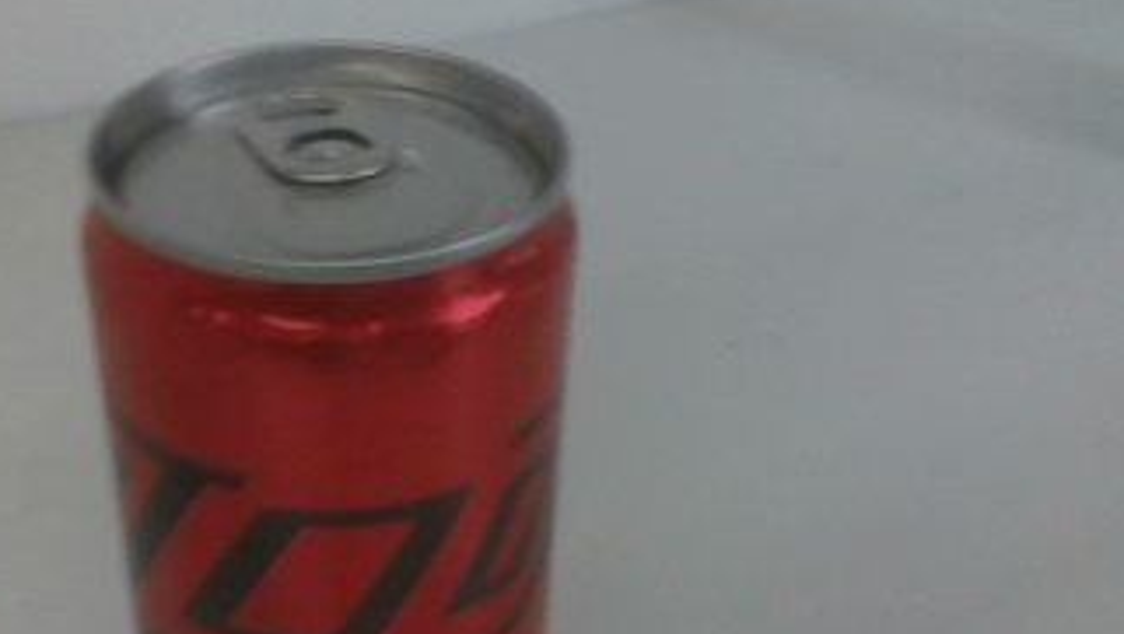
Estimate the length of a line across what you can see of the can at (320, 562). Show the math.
True size ≈ 5.4 cm
Edges: (127, 562), (547, 562)
Apparent size = 547 − 127 = 420 px
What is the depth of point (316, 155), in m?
0.18
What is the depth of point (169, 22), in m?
0.52
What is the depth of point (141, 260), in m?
0.17
